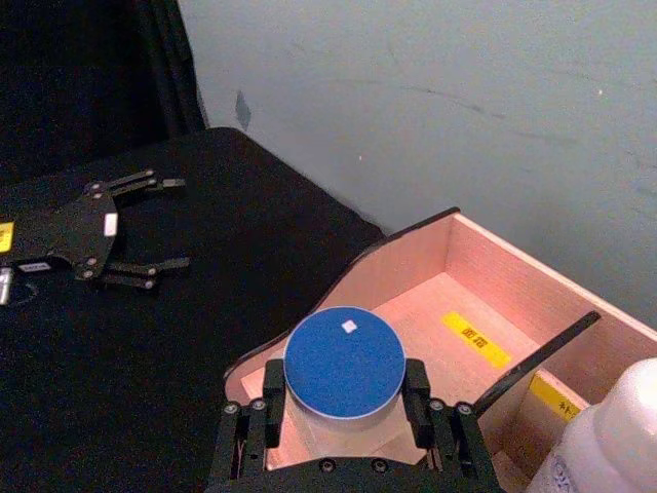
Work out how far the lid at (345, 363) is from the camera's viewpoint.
About 0.153m.
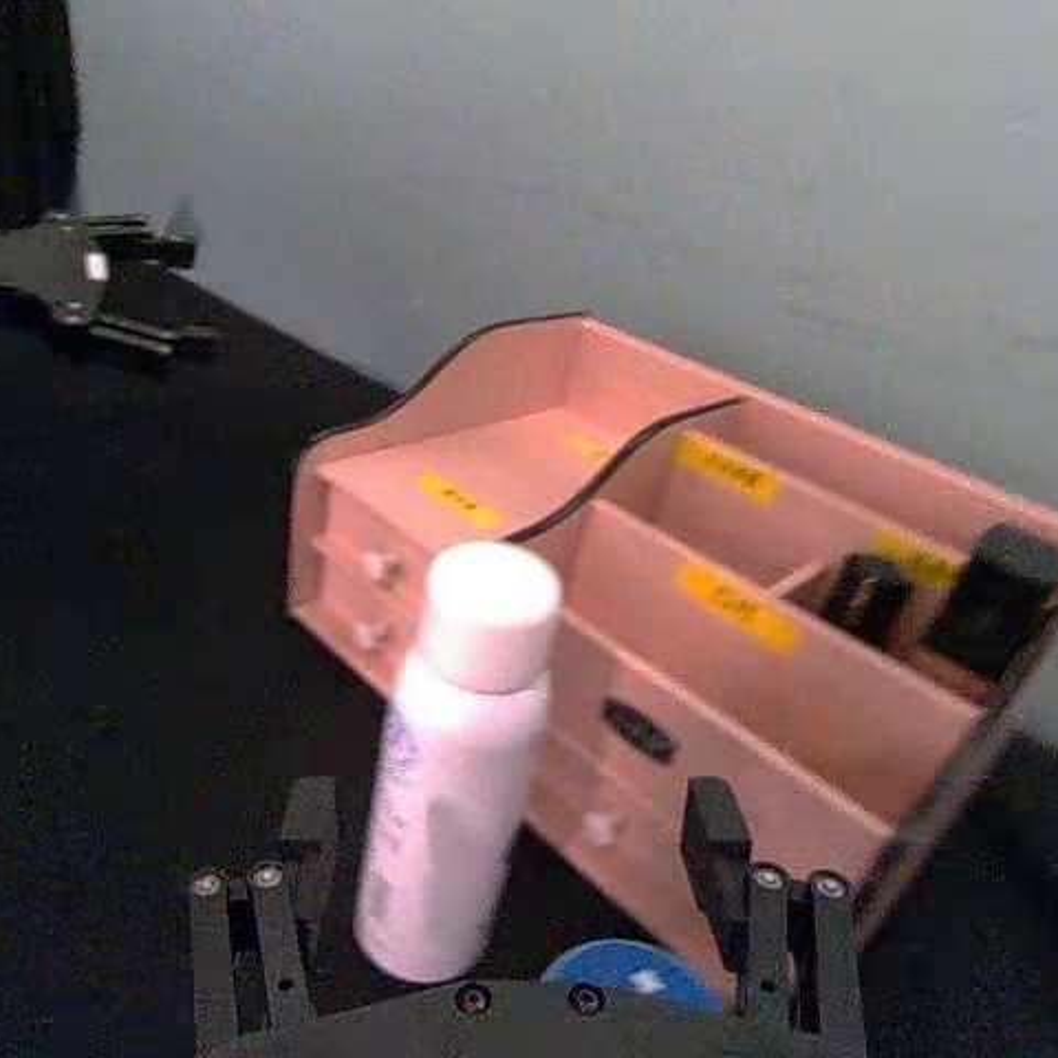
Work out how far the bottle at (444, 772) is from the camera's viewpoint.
About 0.230m.
